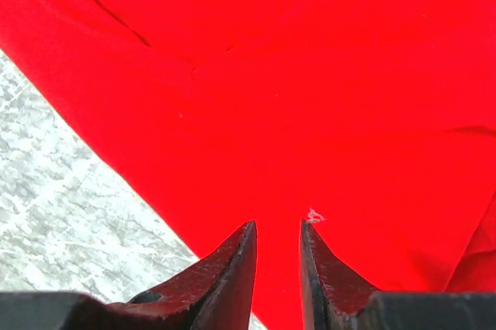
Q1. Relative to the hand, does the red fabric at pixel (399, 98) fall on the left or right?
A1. right

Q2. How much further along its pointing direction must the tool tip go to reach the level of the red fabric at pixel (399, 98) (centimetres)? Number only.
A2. 9.0

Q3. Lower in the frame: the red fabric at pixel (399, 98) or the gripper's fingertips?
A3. the gripper's fingertips

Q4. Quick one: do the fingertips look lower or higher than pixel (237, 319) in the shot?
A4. higher

